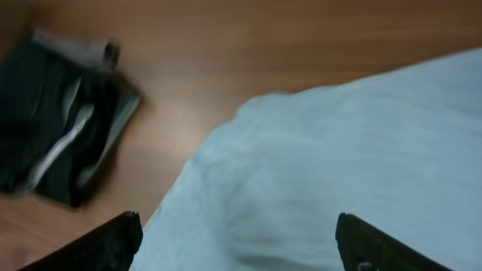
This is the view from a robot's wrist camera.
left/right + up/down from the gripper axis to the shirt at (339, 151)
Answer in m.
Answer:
The gripper should go 0.131m right and 0.083m down.
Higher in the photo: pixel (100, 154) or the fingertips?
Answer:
Pixel (100, 154) is higher in the photo.
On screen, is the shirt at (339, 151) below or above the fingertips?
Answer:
In the frame, the shirt at (339, 151) is above the fingertips.
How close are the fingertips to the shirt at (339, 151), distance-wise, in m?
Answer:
Around 0.263m to the shirt at (339, 151).
